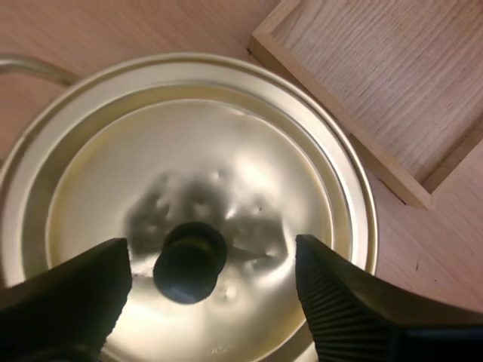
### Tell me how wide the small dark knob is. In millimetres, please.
22

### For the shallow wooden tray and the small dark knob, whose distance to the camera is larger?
shallow wooden tray

